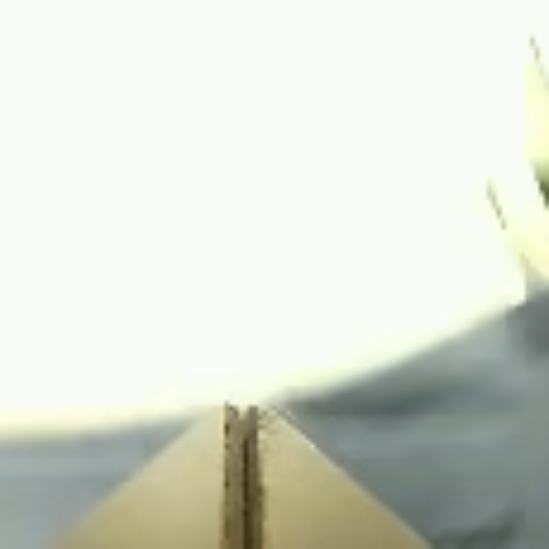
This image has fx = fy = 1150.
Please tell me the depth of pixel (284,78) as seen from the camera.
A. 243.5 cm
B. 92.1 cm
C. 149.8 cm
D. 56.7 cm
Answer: D. 56.7 cm
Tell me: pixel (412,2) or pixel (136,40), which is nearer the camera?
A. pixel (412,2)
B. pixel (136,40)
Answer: B. pixel (136,40)
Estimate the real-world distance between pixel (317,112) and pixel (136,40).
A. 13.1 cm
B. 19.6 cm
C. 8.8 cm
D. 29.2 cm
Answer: A. 13.1 cm
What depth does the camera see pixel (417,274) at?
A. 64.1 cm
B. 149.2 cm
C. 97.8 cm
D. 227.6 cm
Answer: A. 64.1 cm
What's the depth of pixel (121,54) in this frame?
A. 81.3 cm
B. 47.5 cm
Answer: B. 47.5 cm
